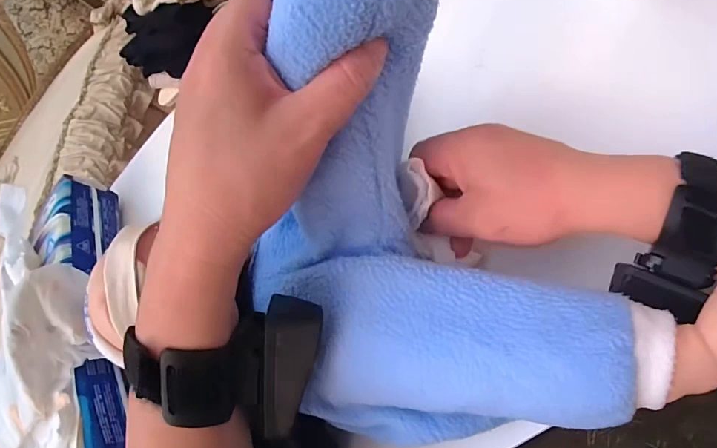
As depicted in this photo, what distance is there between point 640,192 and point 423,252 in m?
0.132

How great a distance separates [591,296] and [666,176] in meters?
0.071

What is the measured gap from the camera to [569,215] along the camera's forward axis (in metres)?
0.207

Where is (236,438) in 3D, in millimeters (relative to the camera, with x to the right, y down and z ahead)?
(-67, 100, 206)

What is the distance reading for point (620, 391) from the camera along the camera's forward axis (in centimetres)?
16.1

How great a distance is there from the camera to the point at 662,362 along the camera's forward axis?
0.526ft

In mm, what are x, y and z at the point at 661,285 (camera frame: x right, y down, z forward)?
(147, 28, 188)

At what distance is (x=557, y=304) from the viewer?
189 mm

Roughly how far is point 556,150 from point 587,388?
0.384 ft

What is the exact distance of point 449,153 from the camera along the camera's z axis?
0.243 m

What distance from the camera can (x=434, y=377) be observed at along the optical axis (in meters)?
0.198

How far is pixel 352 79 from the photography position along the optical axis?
17.5cm

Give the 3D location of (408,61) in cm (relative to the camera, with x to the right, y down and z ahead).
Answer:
(1.9, -7.6, 20.5)

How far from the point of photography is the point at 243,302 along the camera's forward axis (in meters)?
0.260

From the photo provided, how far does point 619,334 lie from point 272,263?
0.186 metres

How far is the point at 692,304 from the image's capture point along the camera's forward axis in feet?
0.585
